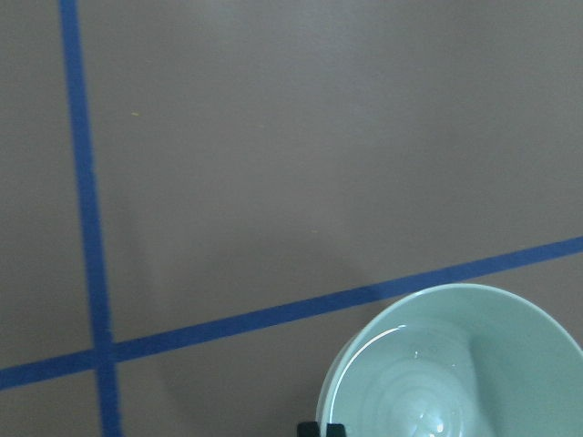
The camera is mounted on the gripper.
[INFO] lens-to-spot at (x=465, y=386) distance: 21.5cm.
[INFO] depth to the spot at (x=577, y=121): 29.7cm.
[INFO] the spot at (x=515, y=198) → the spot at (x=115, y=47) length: 26.6cm.
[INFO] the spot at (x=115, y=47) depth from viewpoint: 24.7cm.
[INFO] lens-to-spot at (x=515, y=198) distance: 27.6cm.
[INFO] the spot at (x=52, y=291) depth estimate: 21.7cm.
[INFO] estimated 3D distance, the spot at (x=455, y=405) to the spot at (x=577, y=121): 21.8cm.
